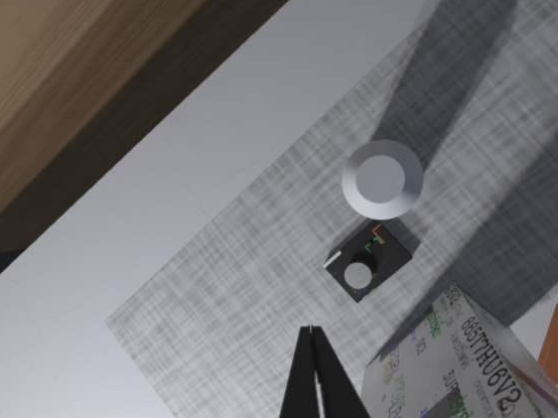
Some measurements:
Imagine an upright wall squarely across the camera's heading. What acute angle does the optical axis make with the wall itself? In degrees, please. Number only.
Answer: 17
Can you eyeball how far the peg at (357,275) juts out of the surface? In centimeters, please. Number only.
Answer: 0.9
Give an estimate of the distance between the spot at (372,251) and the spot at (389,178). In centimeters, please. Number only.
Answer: 14.3
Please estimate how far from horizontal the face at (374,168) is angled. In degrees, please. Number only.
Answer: 0
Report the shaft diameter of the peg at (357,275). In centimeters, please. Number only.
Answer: 2.6
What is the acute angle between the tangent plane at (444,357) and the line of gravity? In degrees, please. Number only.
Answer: 0
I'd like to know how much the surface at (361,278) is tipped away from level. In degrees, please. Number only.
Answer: 0
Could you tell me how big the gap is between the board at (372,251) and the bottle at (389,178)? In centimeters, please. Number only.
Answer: 0.7
